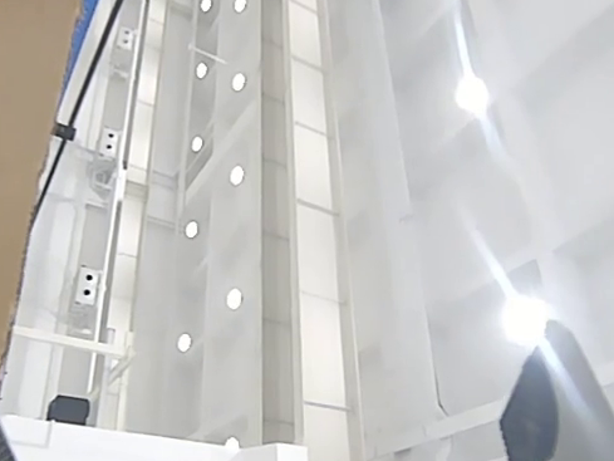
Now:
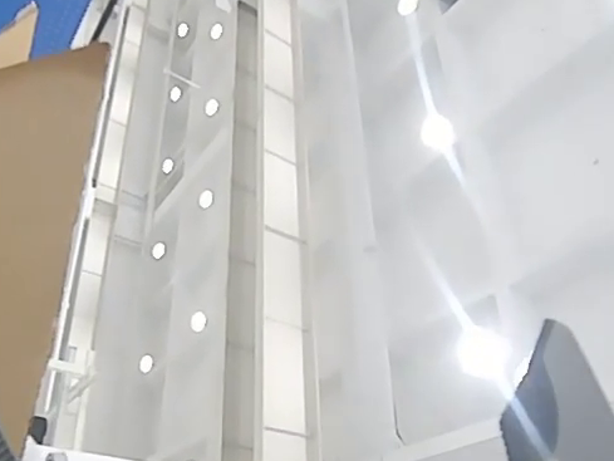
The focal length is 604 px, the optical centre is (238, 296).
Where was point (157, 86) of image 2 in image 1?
[182, 63]
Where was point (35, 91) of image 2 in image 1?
[1, 15]
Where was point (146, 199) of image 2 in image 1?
[177, 178]
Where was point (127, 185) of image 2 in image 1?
[157, 165]
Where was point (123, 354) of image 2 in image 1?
[161, 334]
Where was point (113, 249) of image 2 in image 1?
[147, 230]
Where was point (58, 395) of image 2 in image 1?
[99, 376]
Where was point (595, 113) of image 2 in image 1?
out of view
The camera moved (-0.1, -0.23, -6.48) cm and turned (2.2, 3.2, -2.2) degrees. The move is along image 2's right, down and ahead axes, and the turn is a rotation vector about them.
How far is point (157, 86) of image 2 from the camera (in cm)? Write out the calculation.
In image 1: (182, 63)
Lens distortion: small
Without the rotation = (182, 63) rotated by (-2.2, -3.2, 2.2) degrees = (157, 85)
Shift in y = 85 - 86 = -1 px, too small to triangulate
Depth ≈ 759.0 cm
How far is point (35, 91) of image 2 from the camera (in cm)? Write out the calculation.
In image 1: (1, 15)
Lens distortion: too large to triangulate
Depth ≈ 29.5 cm
